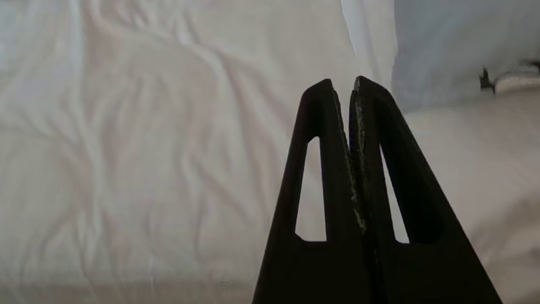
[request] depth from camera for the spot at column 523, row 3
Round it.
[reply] Maybe 40 centimetres.
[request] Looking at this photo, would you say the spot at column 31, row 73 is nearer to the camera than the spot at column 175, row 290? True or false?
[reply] False
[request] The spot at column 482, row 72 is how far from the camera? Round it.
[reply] The camera is 41 centimetres from the spot at column 482, row 72.
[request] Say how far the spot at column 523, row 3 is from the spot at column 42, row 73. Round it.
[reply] About 56 centimetres.
